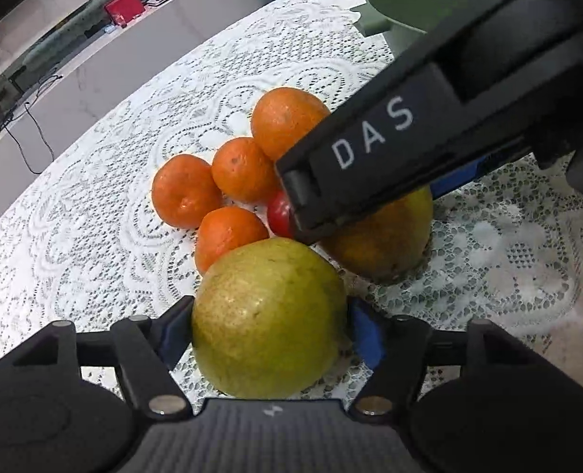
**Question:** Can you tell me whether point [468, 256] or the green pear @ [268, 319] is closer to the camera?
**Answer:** green pear @ [268, 319]

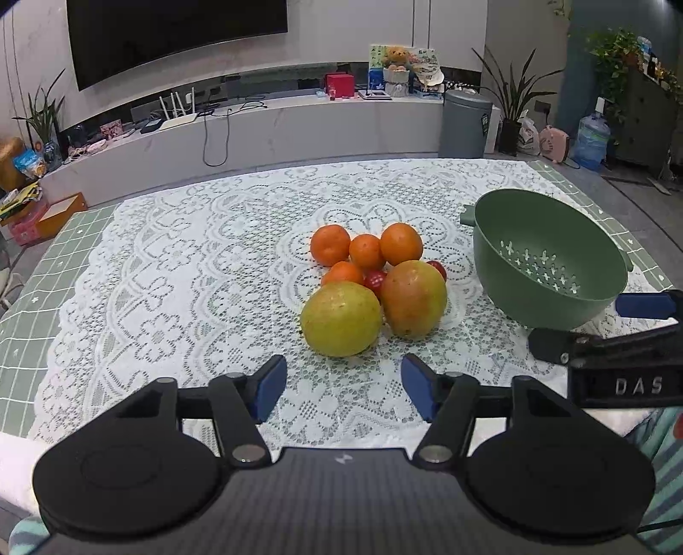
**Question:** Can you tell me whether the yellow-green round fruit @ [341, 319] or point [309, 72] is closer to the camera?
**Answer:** yellow-green round fruit @ [341, 319]

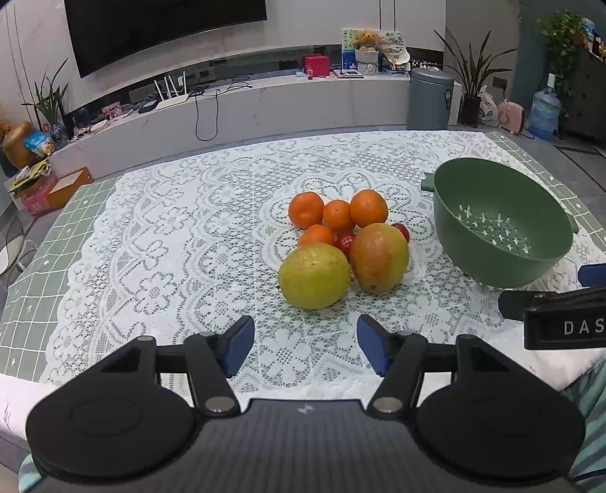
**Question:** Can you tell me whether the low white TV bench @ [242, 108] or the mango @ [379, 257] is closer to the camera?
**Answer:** mango

